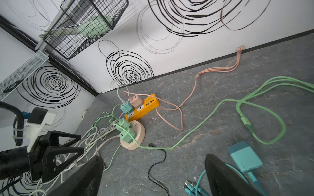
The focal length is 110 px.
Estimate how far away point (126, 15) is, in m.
0.438
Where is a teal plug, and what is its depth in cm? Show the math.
Pixel: (244, 158)
Endpoints: (235, 163), (253, 150)
Size in the image = √((253 − 235)² + (163 − 150)²) = 22 px
Real size ≈ 4.2 cm
Depth = focal length × real size / size in the image = 110 × 4.2 / 22 = 21.0 cm
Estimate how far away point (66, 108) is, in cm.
76.1
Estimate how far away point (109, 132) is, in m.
0.531
